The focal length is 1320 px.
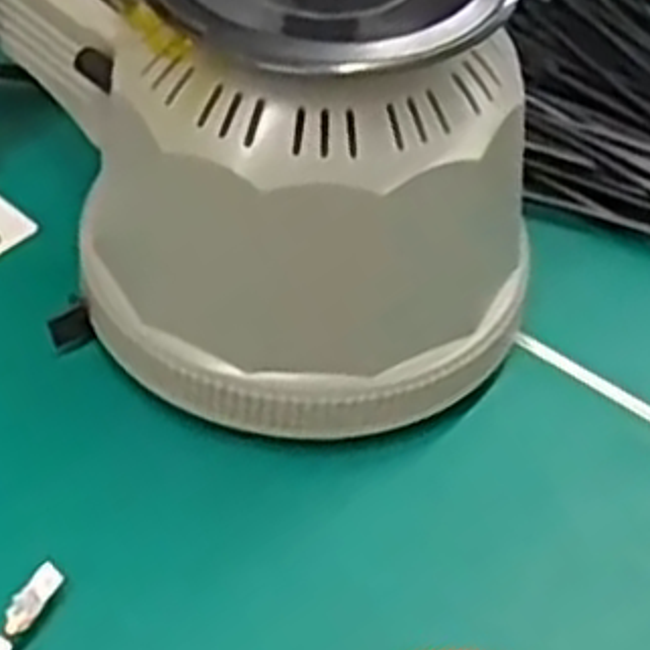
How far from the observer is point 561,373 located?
488 millimetres

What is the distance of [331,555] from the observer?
0.42 metres

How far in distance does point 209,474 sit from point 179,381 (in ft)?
0.11

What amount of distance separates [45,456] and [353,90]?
0.16 meters

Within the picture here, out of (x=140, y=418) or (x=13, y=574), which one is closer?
(x=13, y=574)

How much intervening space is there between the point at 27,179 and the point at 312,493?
192 mm

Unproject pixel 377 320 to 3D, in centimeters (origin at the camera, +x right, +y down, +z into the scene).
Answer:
(1.7, -0.2, 43.6)

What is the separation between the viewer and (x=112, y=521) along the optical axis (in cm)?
42.0

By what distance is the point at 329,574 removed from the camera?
0.42 meters

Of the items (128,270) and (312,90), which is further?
(128,270)

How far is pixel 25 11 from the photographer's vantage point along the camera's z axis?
47.5 centimetres

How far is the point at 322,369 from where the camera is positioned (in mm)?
437

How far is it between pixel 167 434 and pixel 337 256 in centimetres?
8.3

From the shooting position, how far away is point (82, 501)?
1.398ft

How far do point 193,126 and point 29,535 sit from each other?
0.456ft

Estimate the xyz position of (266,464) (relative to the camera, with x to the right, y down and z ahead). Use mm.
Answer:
(-20, 45, 438)

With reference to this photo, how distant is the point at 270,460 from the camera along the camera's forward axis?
0.44 metres

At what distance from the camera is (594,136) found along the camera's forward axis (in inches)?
21.78

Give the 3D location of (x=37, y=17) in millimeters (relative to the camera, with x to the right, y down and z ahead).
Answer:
(-105, -113, 471)

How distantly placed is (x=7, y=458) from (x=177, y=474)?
0.191ft

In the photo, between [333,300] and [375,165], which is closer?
[375,165]
